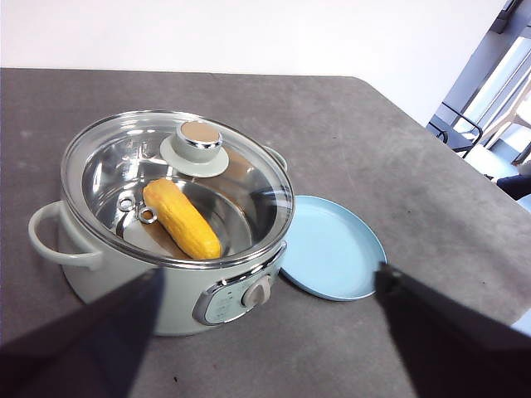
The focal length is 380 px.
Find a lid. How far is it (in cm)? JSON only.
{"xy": [236, 184], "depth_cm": 50.2}
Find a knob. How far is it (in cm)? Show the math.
Position in the image: (257, 293)
Edge pixels: (245, 306), (270, 281)
Apparent size = √((270 - 245)² + (306 - 281)²) = 35 px
Actual size ≈ 3.4 cm
Depth = focal length · actual size / apparent size = 380 · 3.4 / 35 = 36.9 cm
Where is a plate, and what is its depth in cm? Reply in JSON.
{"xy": [333, 257], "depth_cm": 57.6}
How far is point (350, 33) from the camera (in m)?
1.127
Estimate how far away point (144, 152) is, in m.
0.457
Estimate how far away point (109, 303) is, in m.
0.099
